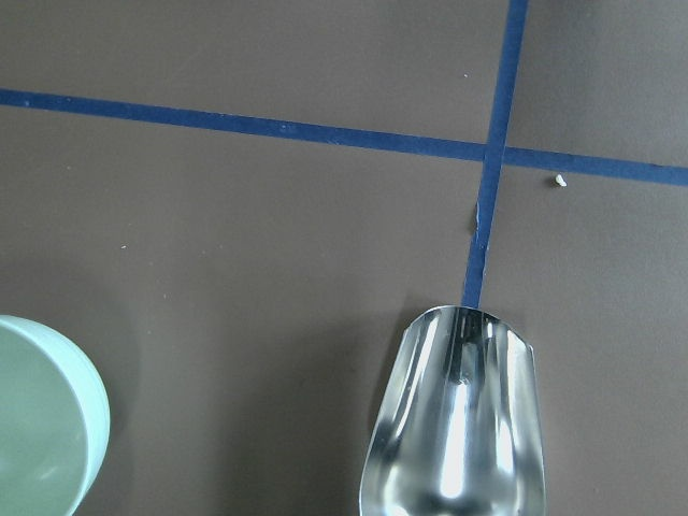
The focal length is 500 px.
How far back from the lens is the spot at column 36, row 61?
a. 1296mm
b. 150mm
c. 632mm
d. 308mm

d.

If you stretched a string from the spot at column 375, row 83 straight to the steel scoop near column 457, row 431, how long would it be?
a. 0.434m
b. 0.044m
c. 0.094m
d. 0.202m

d.

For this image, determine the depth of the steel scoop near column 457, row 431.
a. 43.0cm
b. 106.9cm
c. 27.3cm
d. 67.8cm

c.

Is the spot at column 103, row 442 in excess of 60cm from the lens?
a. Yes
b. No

b.

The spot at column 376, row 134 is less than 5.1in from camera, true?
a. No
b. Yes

a.

